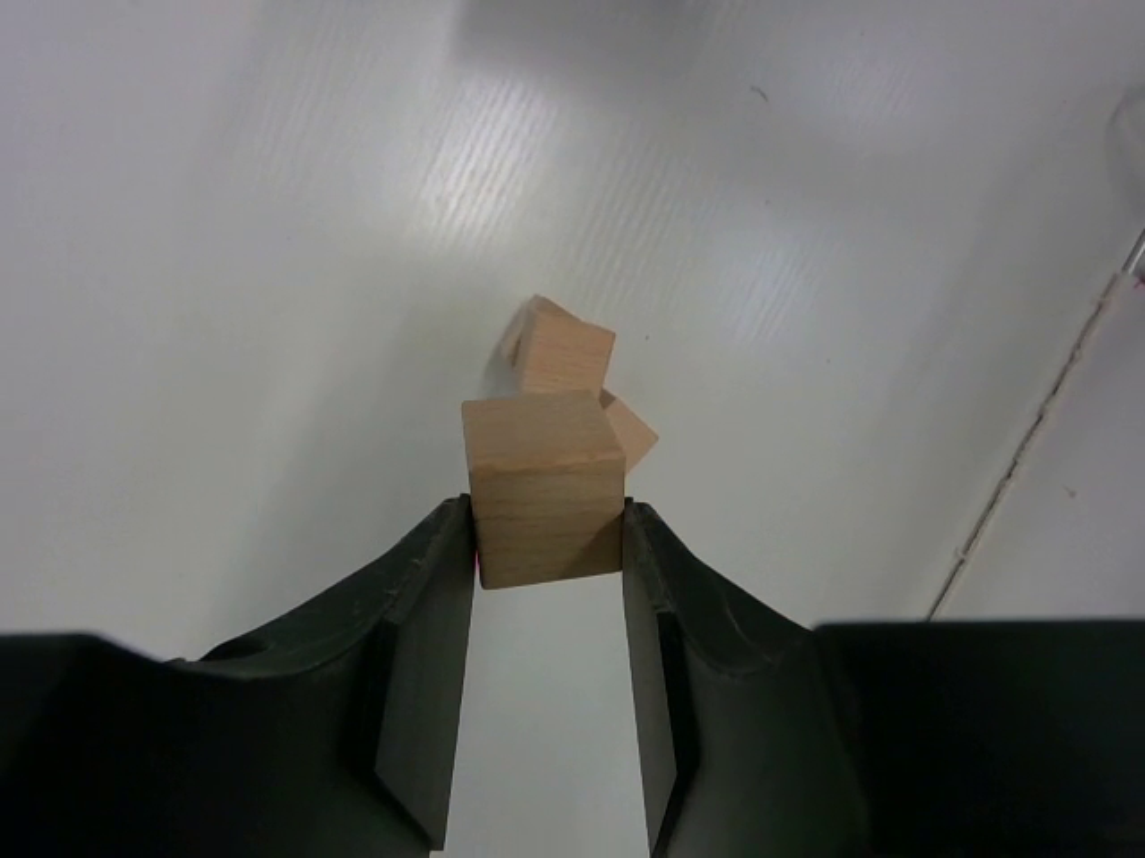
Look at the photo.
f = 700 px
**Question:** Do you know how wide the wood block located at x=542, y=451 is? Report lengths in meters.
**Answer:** 0.029 m

